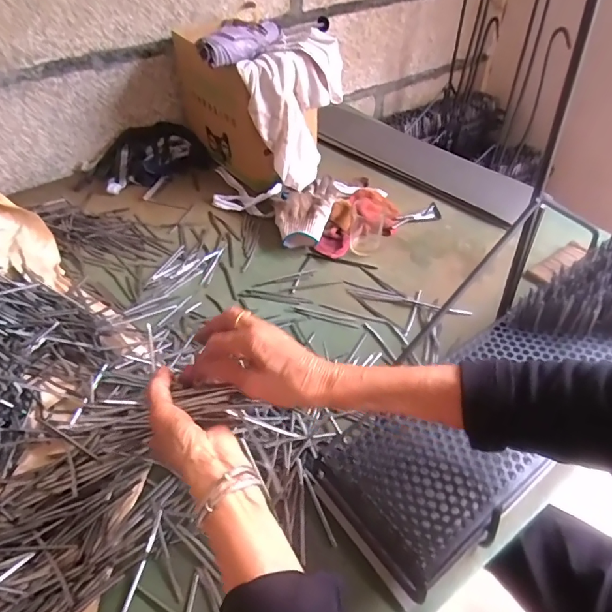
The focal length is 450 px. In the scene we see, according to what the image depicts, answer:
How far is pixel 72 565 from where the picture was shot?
17.37 inches

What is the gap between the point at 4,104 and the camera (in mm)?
882

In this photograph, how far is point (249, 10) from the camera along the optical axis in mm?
1051

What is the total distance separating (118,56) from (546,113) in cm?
120.1

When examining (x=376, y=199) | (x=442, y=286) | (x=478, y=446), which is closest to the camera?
(x=478, y=446)

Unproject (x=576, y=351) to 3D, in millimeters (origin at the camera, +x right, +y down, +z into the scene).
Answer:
(309, 52, 518)

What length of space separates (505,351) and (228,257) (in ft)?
1.572

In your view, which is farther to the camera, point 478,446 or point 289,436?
point 289,436

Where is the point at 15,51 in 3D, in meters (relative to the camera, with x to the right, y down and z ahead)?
(-0.543, -0.476, 0.849)

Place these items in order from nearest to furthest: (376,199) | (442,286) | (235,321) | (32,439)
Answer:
(235,321) → (32,439) → (442,286) → (376,199)

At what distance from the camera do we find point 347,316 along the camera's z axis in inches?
27.15

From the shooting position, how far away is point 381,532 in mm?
418

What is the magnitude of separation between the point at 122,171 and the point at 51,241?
10.81 inches

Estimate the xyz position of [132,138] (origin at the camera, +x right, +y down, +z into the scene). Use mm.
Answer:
(-393, -379, 1027)

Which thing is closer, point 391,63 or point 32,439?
point 32,439

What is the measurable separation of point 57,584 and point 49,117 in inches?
34.42

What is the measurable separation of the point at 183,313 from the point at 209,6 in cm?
74.1

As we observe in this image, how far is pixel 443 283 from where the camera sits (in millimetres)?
727

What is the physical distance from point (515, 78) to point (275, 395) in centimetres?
165.0

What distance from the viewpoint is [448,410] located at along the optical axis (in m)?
0.377

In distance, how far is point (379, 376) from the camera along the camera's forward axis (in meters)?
0.392

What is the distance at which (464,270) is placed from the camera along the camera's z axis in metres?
0.737

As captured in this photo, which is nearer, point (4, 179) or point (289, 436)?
point (289, 436)
